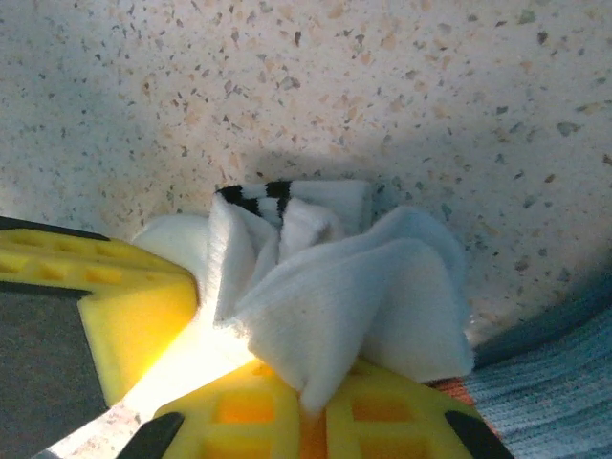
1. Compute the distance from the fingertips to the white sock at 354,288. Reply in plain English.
The straight-line distance between the gripper tips and the white sock at 354,288 is 30 mm.
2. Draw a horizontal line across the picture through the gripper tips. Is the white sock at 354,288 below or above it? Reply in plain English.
In the picture, the white sock at 354,288 is above the gripper tips.
